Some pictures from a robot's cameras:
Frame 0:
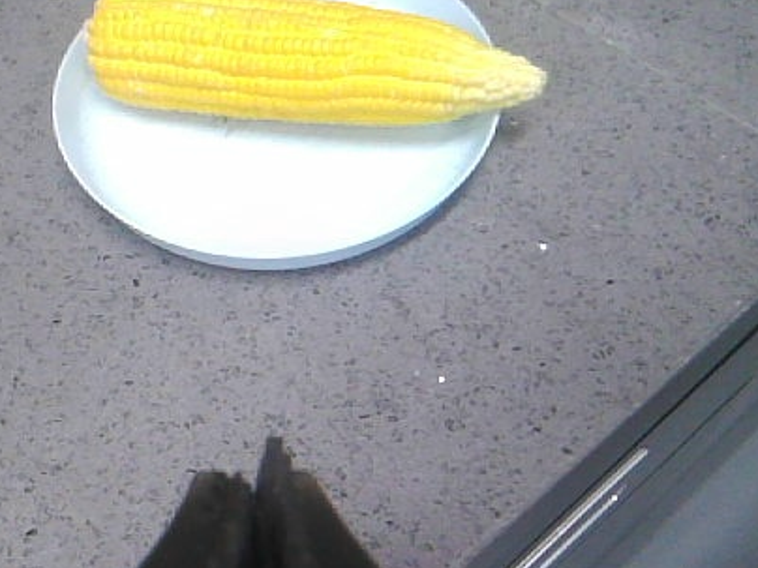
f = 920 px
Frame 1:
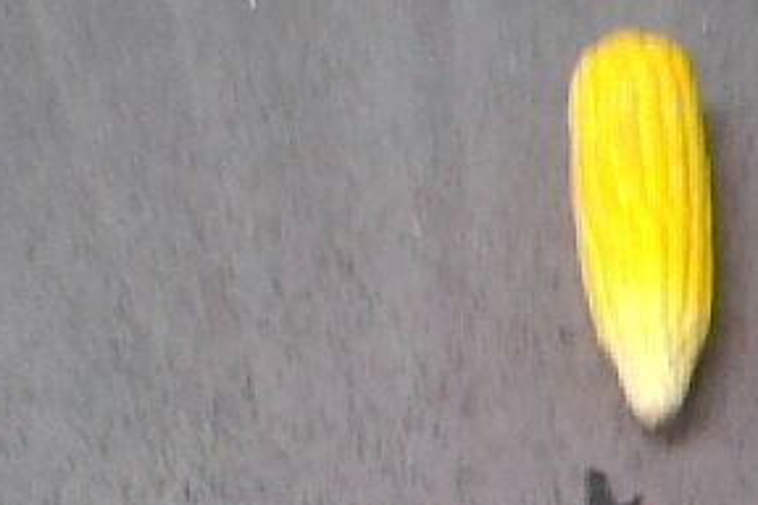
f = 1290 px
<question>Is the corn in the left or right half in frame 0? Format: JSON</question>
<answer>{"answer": "left"}</answer>
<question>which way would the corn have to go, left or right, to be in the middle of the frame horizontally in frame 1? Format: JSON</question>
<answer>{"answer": "left"}</answer>
